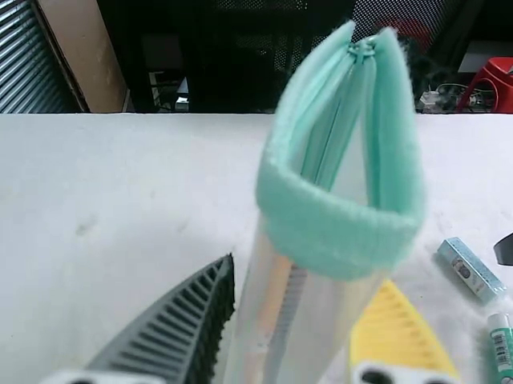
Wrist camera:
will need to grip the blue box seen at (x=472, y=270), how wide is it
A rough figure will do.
Around 2 cm
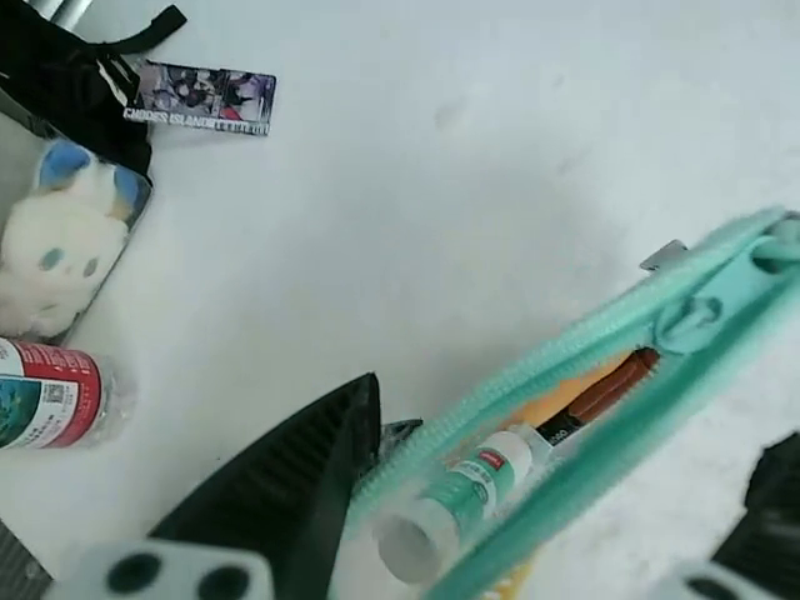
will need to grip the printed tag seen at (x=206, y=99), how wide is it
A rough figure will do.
Around 5 cm
